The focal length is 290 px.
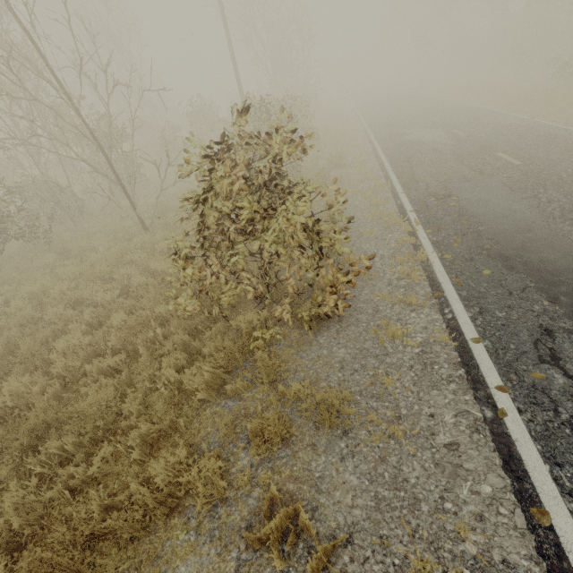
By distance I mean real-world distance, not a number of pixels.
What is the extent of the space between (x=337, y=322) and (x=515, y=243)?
13.0 ft

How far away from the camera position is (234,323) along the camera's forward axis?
185 inches

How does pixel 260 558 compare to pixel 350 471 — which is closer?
pixel 260 558

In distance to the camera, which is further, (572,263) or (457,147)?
(457,147)

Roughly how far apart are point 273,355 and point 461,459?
101 inches

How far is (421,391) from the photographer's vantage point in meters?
3.79

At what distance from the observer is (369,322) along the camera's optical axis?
16.3ft

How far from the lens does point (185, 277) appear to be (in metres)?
4.69

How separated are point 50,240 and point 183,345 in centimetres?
916

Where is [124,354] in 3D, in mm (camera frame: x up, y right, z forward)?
(-1228, -2897, 5137)

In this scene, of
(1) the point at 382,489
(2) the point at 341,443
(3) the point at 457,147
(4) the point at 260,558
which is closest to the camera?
(4) the point at 260,558

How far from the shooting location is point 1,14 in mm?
10500

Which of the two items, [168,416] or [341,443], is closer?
[341,443]

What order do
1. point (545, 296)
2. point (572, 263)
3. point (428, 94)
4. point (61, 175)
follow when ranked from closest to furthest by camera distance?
point (545, 296) < point (572, 263) < point (61, 175) < point (428, 94)

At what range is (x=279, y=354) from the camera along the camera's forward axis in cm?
471

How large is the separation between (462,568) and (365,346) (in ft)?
8.46

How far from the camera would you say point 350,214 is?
874cm

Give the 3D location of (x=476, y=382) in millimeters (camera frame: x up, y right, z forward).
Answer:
(-1228, 2427, 3654)

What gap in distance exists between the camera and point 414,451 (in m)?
3.23

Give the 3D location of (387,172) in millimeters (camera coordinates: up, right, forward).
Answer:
(4380, 3864, 10992)

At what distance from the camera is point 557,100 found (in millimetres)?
15766

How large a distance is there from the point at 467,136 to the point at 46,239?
57.6ft
